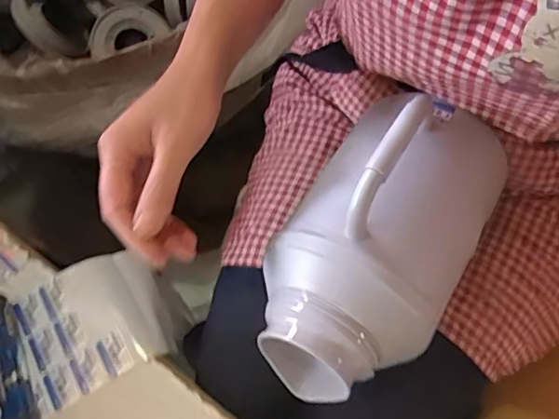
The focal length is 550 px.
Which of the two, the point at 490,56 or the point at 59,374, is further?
the point at 59,374

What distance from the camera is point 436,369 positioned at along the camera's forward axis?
422mm

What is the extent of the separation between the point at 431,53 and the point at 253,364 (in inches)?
10.87

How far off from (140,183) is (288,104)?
246 mm

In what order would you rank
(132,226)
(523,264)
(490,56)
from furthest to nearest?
1. (523,264)
2. (132,226)
3. (490,56)

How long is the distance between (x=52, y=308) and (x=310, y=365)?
0.231 metres

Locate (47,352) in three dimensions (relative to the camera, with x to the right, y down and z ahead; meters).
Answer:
(-0.193, 0.119, 0.455)

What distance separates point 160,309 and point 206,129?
187 mm

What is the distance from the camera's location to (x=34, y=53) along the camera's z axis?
0.910 metres

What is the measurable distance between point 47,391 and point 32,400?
0.51 inches

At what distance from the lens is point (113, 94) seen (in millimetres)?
696

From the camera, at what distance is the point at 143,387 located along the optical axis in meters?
0.442

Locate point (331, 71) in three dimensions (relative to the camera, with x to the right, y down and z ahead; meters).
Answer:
(0.049, -0.132, 0.522)

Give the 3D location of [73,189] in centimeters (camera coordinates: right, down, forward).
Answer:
(-44.6, -4.3, 117.9)

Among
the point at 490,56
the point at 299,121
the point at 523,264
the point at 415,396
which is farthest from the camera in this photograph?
the point at 299,121

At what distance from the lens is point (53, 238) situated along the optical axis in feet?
3.779

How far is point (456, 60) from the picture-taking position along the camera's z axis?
1.082 ft

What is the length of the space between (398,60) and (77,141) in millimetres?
543

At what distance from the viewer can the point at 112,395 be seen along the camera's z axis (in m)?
0.439

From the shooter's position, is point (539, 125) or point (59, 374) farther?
point (59, 374)

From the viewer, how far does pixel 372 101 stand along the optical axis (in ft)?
1.583

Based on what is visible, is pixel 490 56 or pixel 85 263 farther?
pixel 85 263

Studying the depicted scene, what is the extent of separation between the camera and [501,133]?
1.404ft
